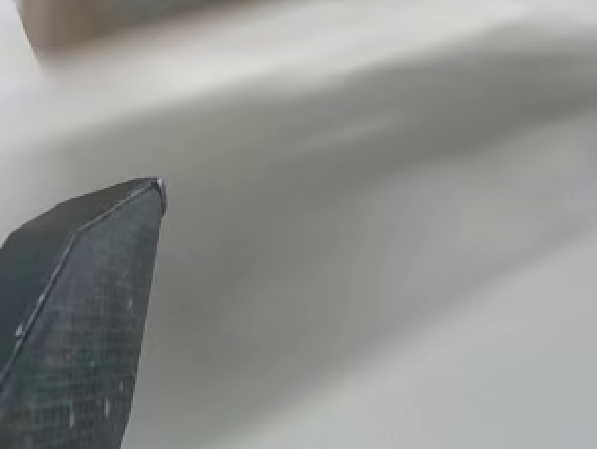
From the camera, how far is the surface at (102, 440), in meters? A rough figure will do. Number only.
0.08
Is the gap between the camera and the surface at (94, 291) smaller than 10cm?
yes
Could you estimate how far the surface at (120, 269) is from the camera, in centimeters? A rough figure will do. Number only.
9
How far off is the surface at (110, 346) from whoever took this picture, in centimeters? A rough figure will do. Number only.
8
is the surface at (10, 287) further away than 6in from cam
no
